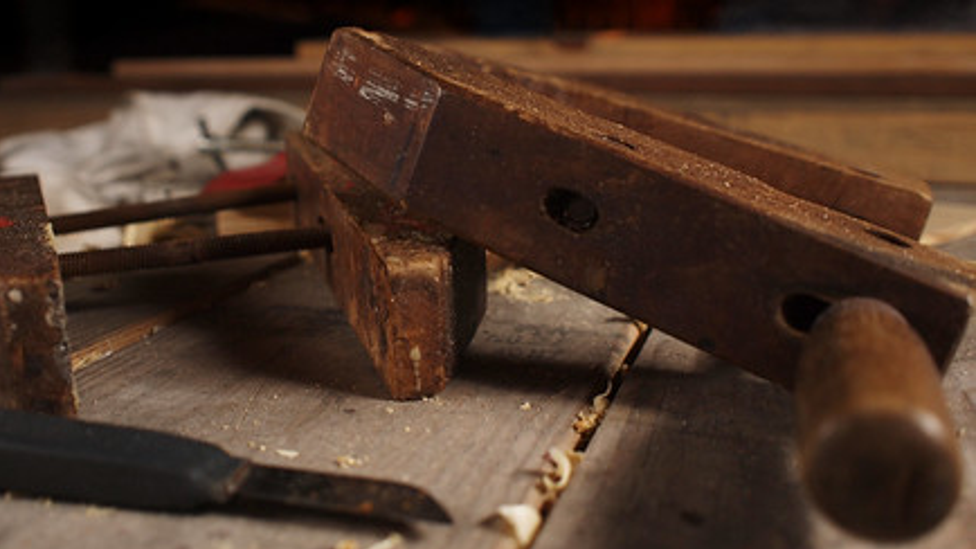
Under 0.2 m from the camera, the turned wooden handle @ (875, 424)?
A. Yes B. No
B. No

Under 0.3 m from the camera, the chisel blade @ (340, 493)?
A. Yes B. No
B. No

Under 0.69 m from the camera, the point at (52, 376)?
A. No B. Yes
B. Yes

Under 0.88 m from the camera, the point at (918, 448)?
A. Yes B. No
A. Yes

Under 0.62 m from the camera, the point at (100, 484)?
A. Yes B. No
A. Yes

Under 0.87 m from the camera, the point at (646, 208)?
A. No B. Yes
B. Yes

